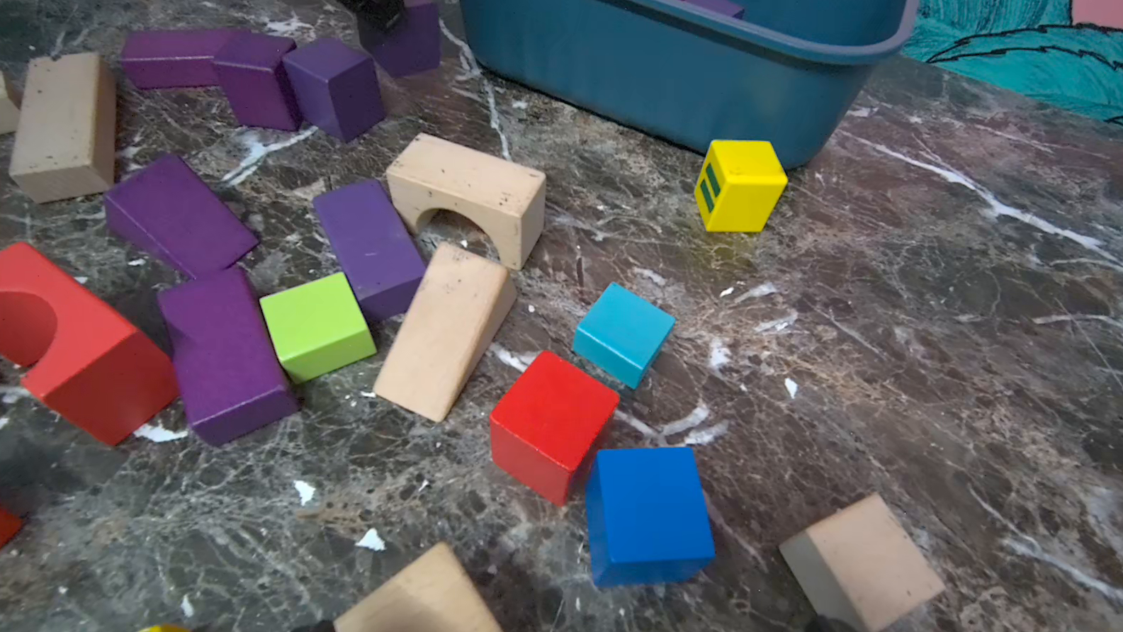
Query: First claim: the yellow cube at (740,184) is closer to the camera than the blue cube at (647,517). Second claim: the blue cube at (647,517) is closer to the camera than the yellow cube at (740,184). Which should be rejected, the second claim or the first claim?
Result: the first claim
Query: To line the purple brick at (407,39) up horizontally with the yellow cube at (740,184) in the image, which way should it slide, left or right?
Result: right
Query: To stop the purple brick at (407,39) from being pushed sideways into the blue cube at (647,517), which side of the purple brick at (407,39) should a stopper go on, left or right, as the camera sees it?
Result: right
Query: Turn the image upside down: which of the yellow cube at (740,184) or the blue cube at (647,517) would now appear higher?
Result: the blue cube
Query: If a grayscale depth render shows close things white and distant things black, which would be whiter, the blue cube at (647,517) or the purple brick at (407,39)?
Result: the blue cube
